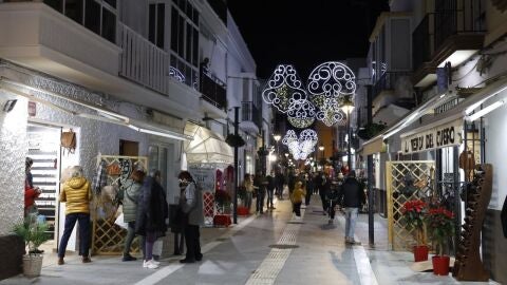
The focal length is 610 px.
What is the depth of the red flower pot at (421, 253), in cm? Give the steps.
Edges: (420, 244), (420, 261)
True size ≈ 33.4 cm
Size in the image = 261 − 244 = 17 px
Depth = focal length × true size / size in the image = 610 × 33.4 / 17 = 1198.5 cm
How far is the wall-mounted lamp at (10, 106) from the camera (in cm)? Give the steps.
Edges: (14, 98), (6, 112)
True size ≈ 26.6 cm
Size in the image = √((14 − 6)² + (112 − 98)²) = 16 px
Depth = focal length × true size / size in the image = 610 × 26.6 / 16 = 1014.1 cm
